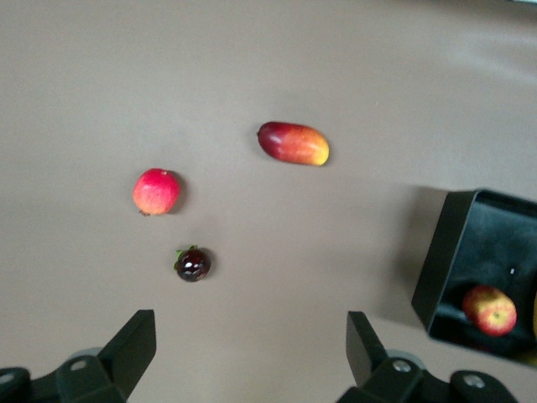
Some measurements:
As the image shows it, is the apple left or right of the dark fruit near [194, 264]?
Right
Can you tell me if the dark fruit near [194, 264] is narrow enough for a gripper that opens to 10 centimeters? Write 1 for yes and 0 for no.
1
